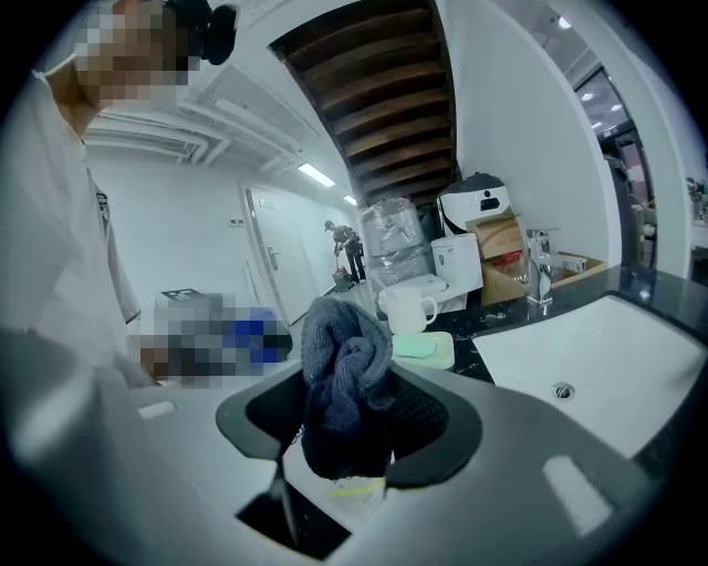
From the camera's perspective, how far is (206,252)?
1.33 meters

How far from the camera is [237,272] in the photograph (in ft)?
5.41

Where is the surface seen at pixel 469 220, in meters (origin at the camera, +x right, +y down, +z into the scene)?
(0.810, -0.408, 0.974)

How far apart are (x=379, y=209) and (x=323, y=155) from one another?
191.7 centimetres

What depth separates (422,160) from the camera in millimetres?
1654

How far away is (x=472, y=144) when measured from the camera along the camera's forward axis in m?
1.14

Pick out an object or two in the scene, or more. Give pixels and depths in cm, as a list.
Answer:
- cloth (345, 380): 7.8 cm

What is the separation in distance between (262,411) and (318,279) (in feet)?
10.21

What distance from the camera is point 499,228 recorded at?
0.78m

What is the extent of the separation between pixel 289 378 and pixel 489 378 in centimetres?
26.2

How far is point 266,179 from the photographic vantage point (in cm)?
219.7

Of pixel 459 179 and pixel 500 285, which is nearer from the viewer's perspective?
pixel 500 285

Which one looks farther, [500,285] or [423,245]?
[423,245]

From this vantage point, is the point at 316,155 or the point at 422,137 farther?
the point at 316,155

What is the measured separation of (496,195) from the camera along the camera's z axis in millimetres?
880

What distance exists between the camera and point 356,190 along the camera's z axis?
2.02 metres

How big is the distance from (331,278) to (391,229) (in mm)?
2481

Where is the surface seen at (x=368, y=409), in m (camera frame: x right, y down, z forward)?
(0.009, 0.071, 0.077)
